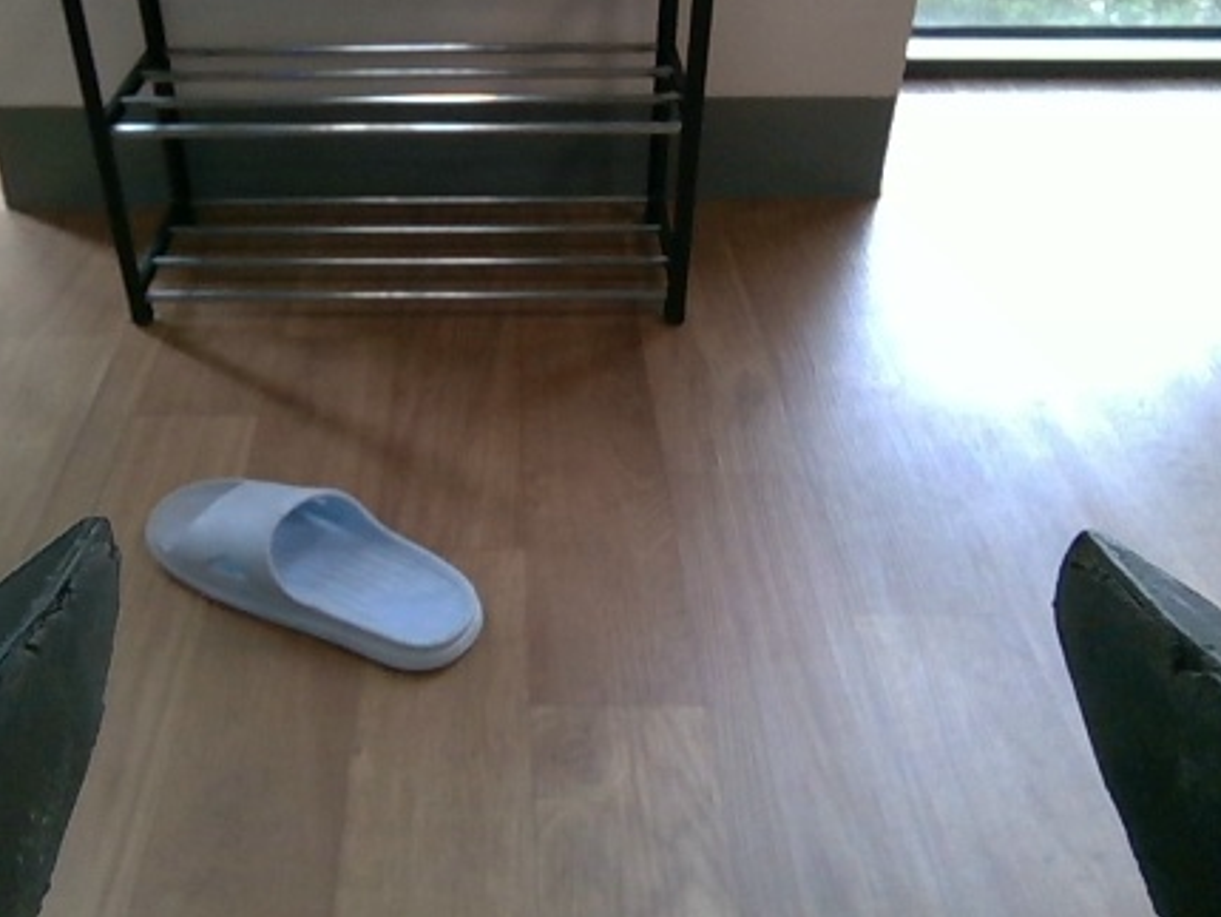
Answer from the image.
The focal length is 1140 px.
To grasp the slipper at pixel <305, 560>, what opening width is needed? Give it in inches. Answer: 4
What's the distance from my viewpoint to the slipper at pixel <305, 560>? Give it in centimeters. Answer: 76
